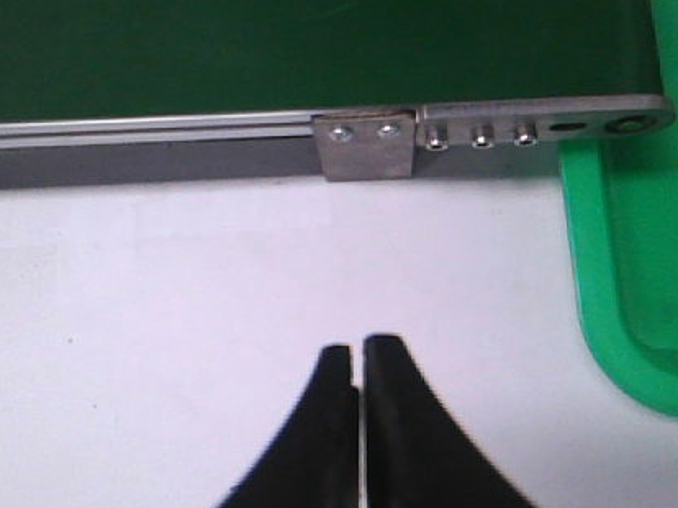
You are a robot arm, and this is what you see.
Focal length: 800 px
How far is point <382, 197> from me, looking through this camera? In centimeters, please. Use a full sentence.
Relative to the camera, point <382, 197> sits at a depth of 31.2 centimeters.

What's the range from the camera to point <421, 271>? In centimeters, please. Use a full sentence.
The camera is separated from point <421, 271> by 30.6 centimeters.

For this image, determine the depth of point <348, 474>. In centimeters, please. Use a full sentence.
From the viewpoint of this photo, point <348, 474> is 8.5 centimeters away.

How far off is point <560, 307> from whoever took this picture? In centimeters, please. Use a full sentence.
Point <560, 307> sits 30.1 centimeters from the camera.

Next, the distance between point <397, 315> and point <297, 340>. In centimeters, please. Use a full sentence.
Going straight from point <397, 315> to point <297, 340> covers 3.8 centimeters.

